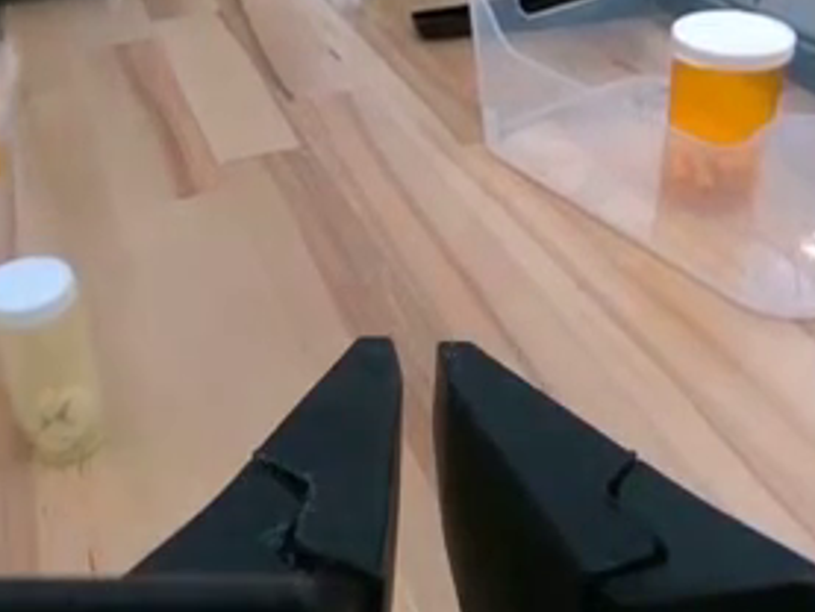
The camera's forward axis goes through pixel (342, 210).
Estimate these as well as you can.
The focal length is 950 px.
Query: Roughly where is the small pale bottle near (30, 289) relative to the camera, in mm? Use x right, y down, z forward for the axes and give x, y, z.
Result: (-88, 23, 274)
